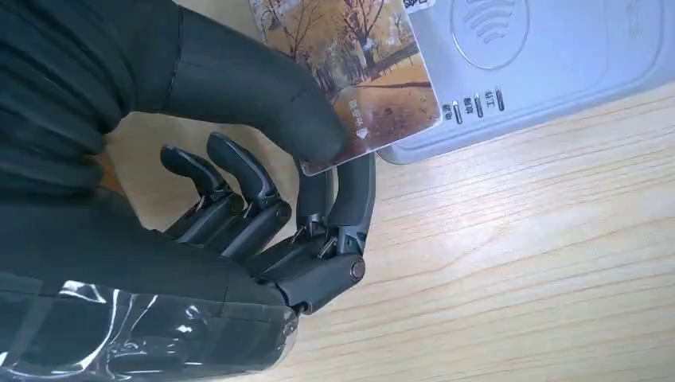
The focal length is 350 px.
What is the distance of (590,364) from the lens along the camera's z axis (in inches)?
7.69

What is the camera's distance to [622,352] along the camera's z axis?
0.19 m
